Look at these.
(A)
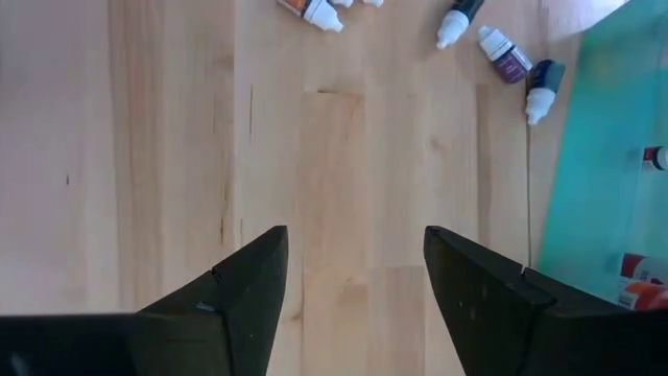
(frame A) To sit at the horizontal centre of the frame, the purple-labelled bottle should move left.
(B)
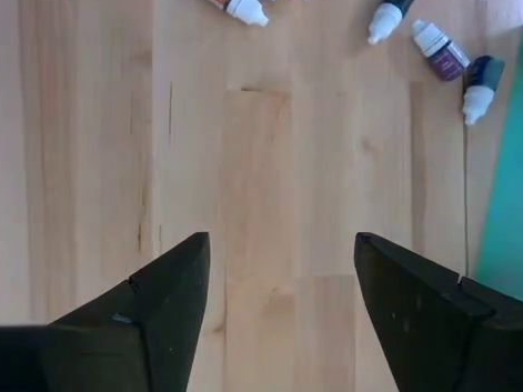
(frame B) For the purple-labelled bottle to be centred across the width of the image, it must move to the left.
